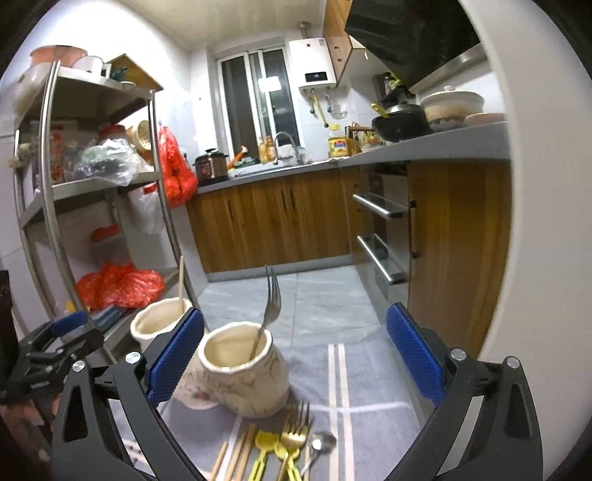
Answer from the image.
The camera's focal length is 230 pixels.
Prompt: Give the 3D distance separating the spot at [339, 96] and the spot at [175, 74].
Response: About 1.52 m

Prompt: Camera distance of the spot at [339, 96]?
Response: About 1.77 m

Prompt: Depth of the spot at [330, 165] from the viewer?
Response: About 1.48 m

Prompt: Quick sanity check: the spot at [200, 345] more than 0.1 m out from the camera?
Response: Yep

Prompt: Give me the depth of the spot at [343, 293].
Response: About 1.38 m

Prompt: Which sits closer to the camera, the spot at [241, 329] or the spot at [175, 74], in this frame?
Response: The spot at [241, 329]

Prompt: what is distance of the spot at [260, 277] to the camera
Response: About 1.79 m

